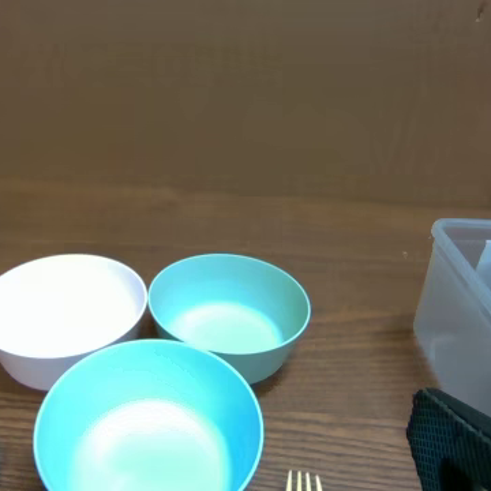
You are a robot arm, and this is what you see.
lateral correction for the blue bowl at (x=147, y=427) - Left.
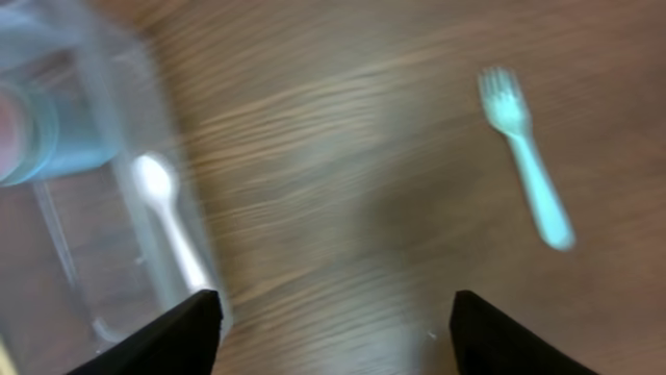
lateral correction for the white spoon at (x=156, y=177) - Left.
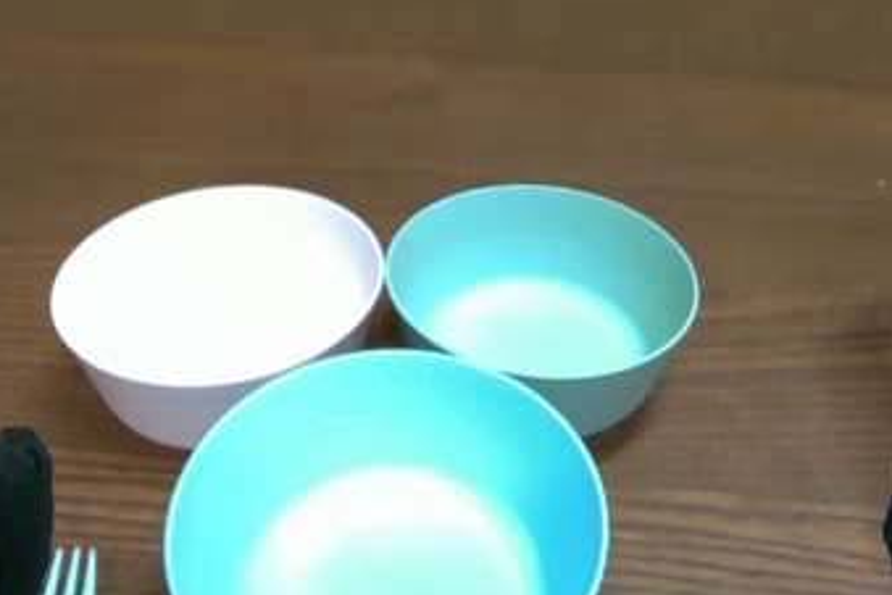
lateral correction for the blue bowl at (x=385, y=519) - Left.
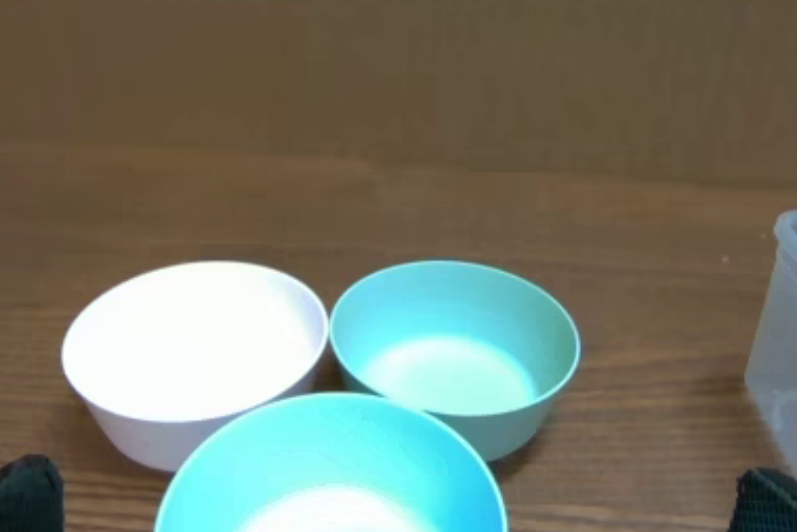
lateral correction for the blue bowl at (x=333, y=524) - Left.
